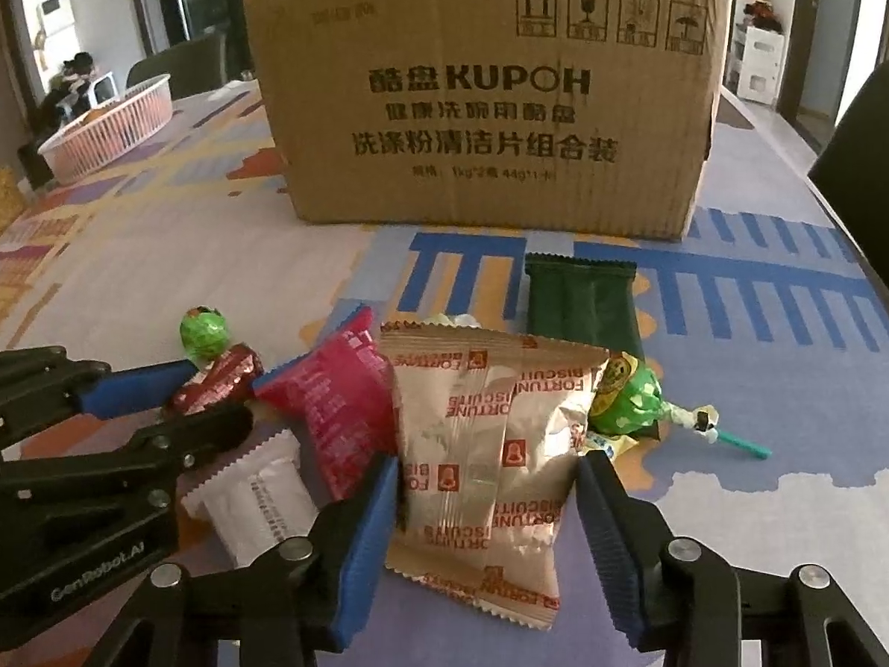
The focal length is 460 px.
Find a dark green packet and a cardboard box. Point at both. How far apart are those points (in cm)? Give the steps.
Dark green packet: pixel (579, 300), depth ≈ 19.0 cm
Cardboard box: pixel (509, 88), depth ≈ 18.4 cm
Gap in the image plane ≈ 10.0 cm
Depth gap = 19.0 - 18.4 = 0.6 cm
Distance = √(gap in the image plane² + depth gap²) = √(10.0² + 0.6²) = 10.0 cm
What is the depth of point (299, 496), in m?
0.13
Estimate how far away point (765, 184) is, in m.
0.29
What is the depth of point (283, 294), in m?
0.22
